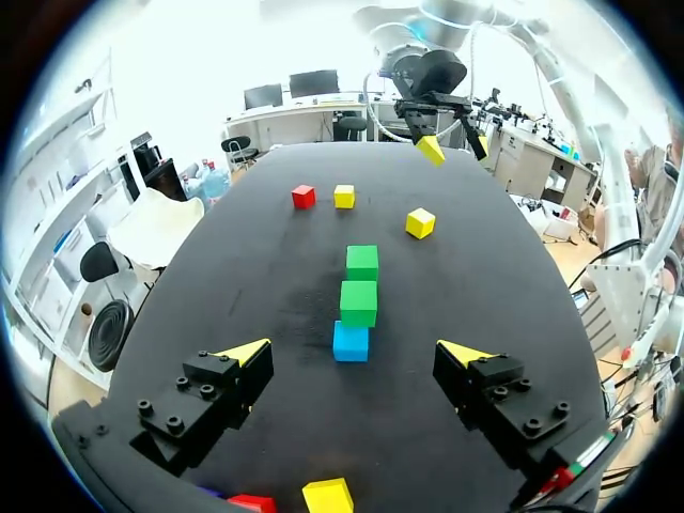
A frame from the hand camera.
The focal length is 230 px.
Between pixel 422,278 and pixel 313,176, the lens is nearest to pixel 422,278.
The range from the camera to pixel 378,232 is 339 millimeters.
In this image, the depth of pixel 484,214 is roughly 376 millimeters.
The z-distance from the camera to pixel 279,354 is 209 millimeters.
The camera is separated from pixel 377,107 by 2097 millimeters.
